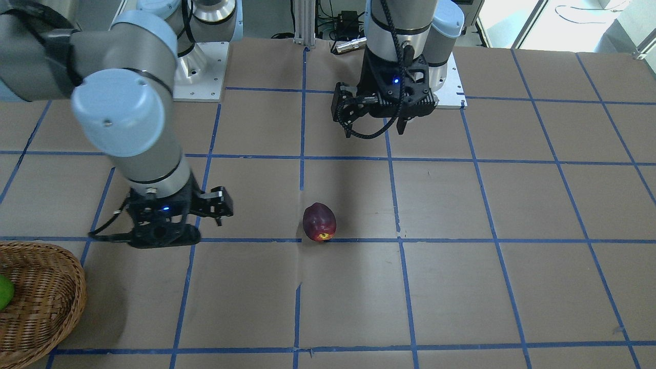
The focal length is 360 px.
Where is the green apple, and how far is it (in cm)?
(7, 289), 71.7 cm
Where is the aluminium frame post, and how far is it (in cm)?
(305, 10), 109.0 cm
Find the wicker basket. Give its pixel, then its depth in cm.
(46, 305), 73.9 cm
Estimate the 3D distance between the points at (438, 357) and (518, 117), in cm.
74.7
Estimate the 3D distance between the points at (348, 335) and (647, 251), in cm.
76.8
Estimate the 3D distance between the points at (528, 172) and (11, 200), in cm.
132.9
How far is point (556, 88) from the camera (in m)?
1.153
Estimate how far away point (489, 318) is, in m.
0.785
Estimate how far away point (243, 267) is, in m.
0.811
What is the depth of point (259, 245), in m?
0.838
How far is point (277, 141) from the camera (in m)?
0.994
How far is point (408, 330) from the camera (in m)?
0.765
